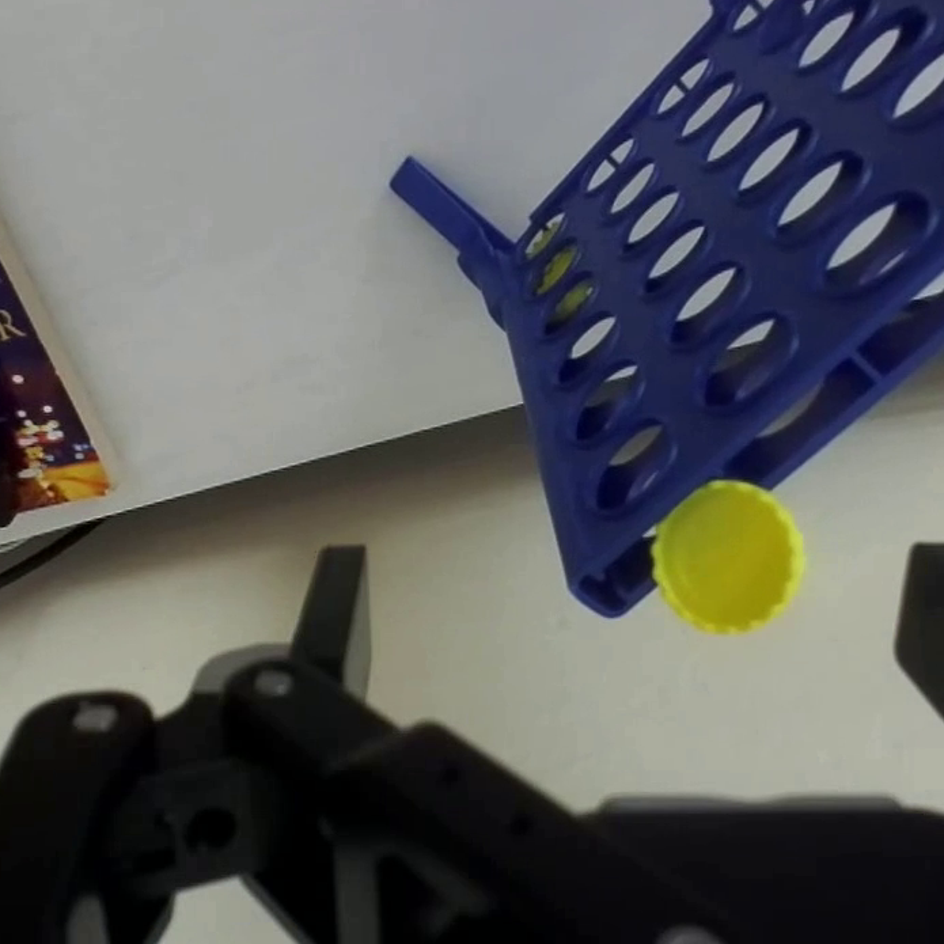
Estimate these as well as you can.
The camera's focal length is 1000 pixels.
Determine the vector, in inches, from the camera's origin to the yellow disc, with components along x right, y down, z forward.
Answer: (2.2, 0.8, 8.1)
